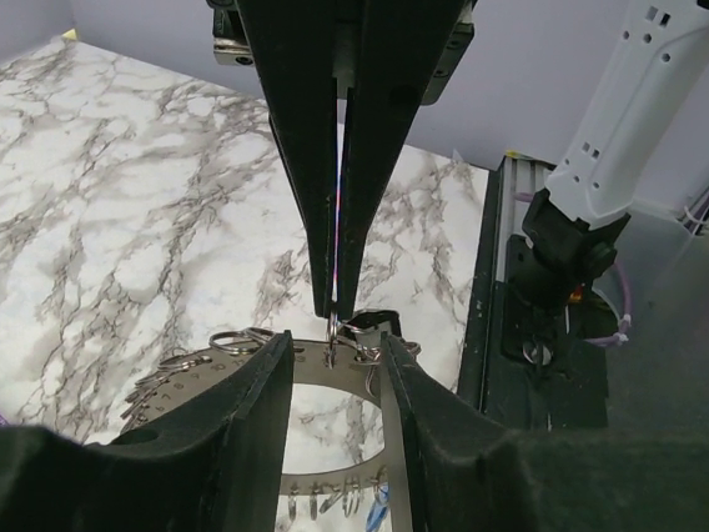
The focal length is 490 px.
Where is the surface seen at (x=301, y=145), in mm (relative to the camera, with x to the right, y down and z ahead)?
(-14, -31, 126)

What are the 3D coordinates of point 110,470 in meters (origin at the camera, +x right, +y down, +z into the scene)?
(-0.022, 0.019, 0.043)

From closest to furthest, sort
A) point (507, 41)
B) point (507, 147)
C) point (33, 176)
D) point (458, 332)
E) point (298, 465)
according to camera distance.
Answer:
1. point (298, 465)
2. point (458, 332)
3. point (33, 176)
4. point (507, 41)
5. point (507, 147)

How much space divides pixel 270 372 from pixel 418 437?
46 mm

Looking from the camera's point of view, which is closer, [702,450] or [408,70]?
[702,450]

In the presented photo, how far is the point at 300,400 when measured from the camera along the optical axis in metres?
0.423

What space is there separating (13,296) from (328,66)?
17.90 inches

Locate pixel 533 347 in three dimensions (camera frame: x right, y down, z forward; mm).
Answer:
(188, 86, 508)

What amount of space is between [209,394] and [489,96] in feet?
2.394

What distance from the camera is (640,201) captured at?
0.756 meters

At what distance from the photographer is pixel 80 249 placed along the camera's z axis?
49.4 centimetres

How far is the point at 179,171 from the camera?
0.608 m

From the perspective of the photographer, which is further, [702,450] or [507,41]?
[507,41]

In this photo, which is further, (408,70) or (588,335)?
(588,335)

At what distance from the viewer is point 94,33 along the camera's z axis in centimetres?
82.4

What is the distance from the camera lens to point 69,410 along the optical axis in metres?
0.378

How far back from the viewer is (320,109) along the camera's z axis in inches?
4.70

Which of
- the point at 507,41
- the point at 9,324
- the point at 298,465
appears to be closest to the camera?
the point at 298,465

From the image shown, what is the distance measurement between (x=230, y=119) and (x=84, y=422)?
474 millimetres

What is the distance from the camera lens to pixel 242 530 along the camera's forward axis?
3.24 inches

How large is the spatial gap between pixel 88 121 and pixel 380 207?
0.399m

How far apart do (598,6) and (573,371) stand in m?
0.462

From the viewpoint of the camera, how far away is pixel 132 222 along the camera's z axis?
0.533 meters
